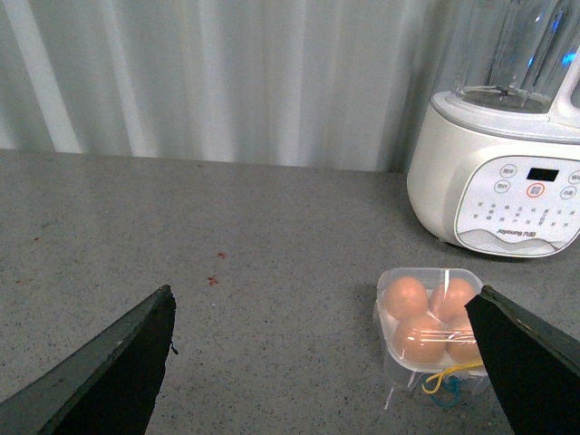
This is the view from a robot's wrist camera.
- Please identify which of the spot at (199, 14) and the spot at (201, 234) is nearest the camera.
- the spot at (201, 234)
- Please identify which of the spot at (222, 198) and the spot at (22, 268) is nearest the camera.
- the spot at (22, 268)
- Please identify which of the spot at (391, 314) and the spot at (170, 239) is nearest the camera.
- the spot at (391, 314)
